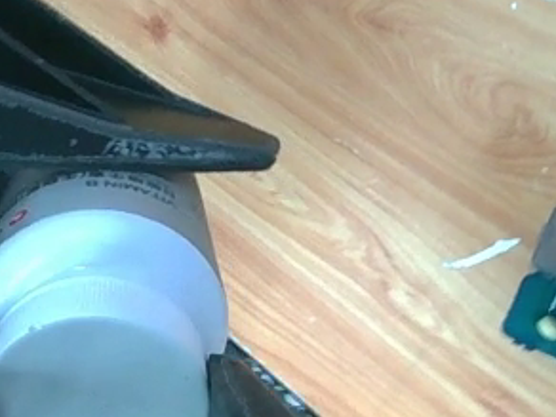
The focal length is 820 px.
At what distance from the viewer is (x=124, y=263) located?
138mm

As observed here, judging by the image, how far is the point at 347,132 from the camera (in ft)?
1.298

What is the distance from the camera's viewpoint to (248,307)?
1.400 ft

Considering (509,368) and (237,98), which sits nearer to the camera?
(509,368)

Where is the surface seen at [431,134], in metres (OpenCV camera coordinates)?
(0.064, -0.032, 0.376)

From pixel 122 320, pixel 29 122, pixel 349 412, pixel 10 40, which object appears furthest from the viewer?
pixel 349 412

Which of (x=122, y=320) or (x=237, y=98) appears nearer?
(x=122, y=320)

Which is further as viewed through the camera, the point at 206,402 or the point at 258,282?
the point at 258,282

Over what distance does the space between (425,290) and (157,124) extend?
0.232 meters

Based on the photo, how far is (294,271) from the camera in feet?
1.351

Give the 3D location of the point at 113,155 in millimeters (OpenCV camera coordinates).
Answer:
(-33, -11, 161)

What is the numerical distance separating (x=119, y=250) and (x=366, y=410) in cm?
27.9

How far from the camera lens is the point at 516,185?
35.9 cm

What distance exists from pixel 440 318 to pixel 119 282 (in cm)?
26.6

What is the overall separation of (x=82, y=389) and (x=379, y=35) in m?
0.290

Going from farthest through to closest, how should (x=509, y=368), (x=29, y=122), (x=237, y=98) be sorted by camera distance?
(x=237, y=98) > (x=509, y=368) > (x=29, y=122)

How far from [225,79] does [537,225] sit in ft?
0.551

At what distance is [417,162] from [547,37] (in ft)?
0.232

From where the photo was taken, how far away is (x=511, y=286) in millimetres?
361

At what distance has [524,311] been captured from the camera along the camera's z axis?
13.38 inches

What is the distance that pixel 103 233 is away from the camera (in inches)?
5.53

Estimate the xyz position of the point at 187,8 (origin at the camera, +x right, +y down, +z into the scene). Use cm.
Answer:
(-4.9, -10.6, 43.9)

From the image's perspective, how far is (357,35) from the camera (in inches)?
15.44
